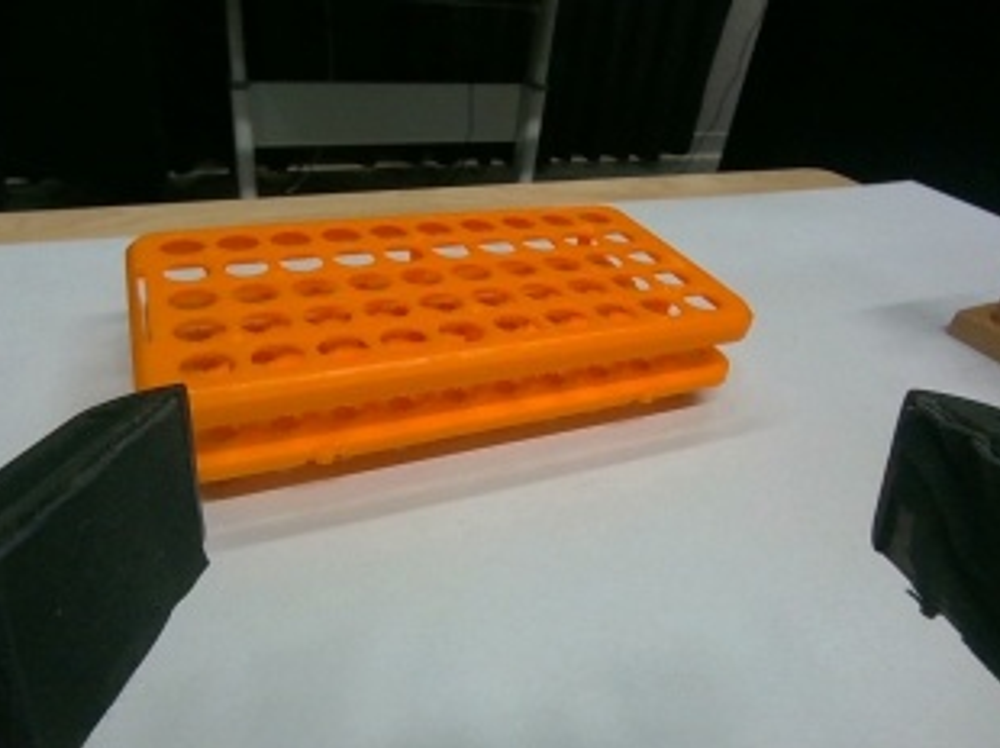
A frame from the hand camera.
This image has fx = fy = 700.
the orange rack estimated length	24.2 cm.
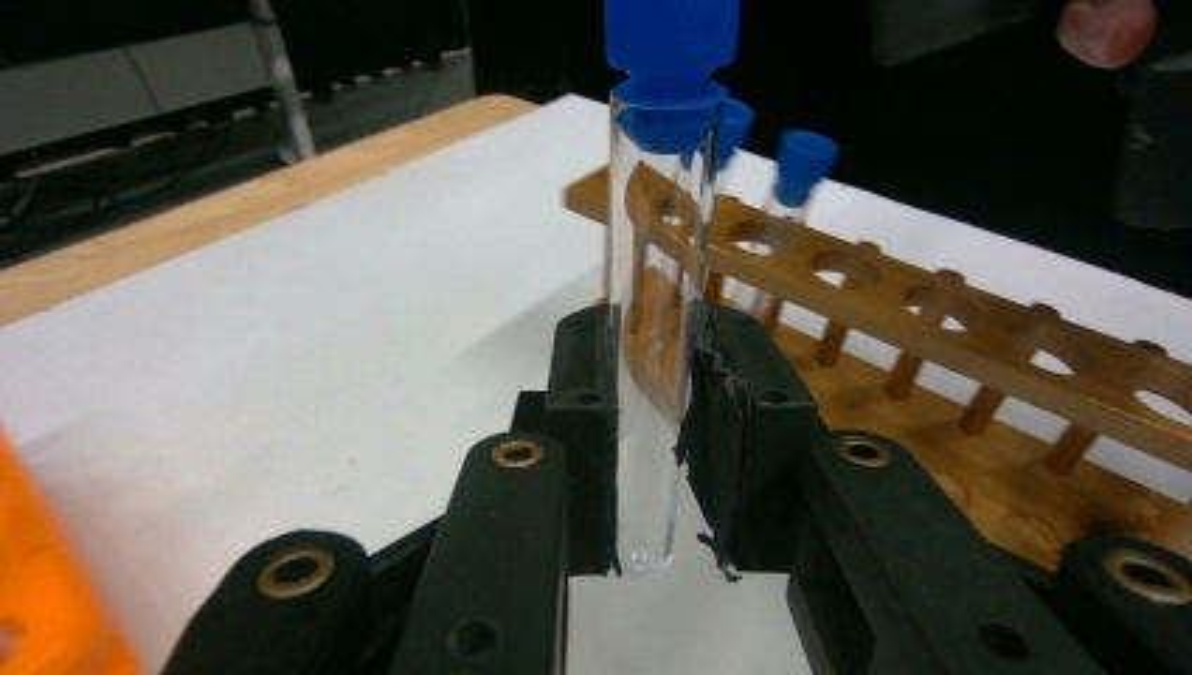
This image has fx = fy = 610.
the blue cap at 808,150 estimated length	2.1 cm.
